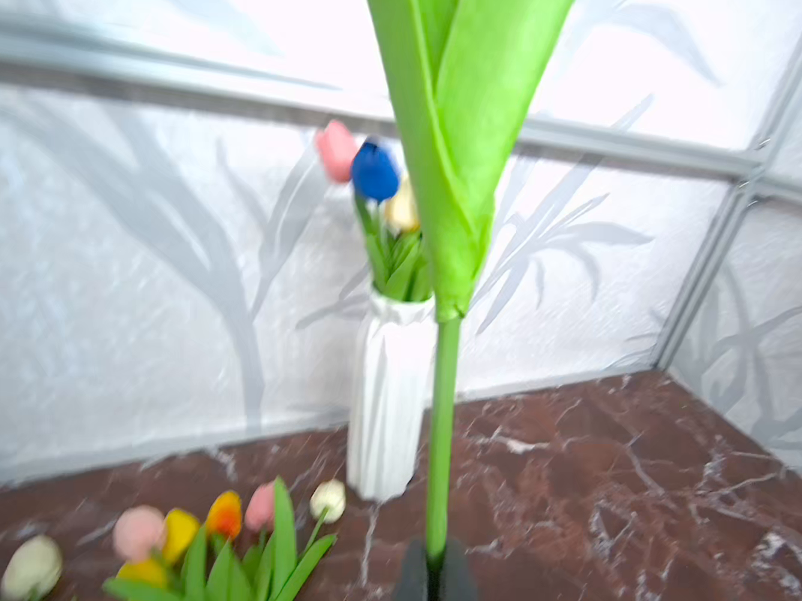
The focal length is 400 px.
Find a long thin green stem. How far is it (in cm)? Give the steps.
Position in the image: (448, 327)
Edges: (432, 575), (449, 320)
Size in pixels = √((449 - 432)² + (575 - 320)²) = 256 px
True size ≈ 4.9 cm
Depth = focal length × true size / size in pixels = 400 × 4.9 / 256 = 7.7 cm
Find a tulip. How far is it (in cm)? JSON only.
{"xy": [33, 571], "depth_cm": 33.2}
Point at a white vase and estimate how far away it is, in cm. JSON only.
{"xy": [397, 332], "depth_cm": 37.6}
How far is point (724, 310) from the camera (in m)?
0.779
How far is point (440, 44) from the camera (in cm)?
7.0
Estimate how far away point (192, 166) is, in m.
0.392
